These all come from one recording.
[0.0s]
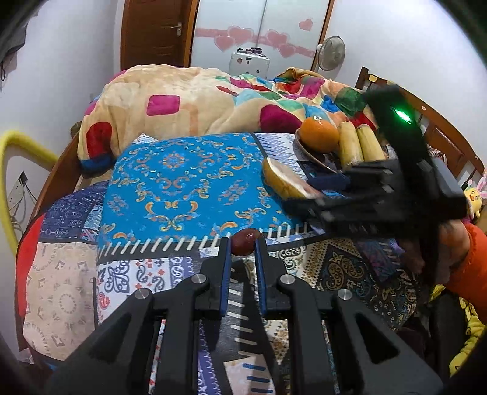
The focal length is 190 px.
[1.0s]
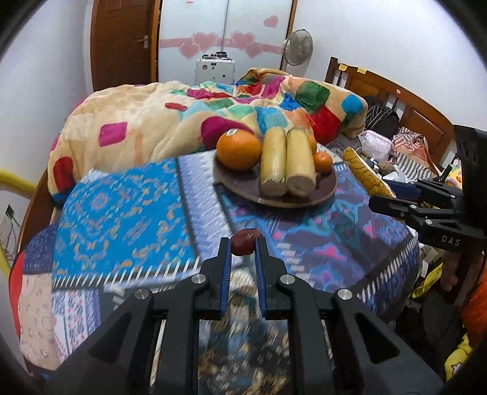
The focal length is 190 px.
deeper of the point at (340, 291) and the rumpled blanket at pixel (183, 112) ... The rumpled blanket at pixel (183, 112).
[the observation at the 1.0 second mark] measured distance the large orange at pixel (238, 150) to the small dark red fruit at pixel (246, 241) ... 15.5 cm.
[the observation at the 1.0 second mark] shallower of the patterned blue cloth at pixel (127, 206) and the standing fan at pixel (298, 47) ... The patterned blue cloth.
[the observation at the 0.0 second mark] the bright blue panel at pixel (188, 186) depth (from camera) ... 20.3 cm.
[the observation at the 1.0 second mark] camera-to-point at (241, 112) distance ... 57.4 cm.
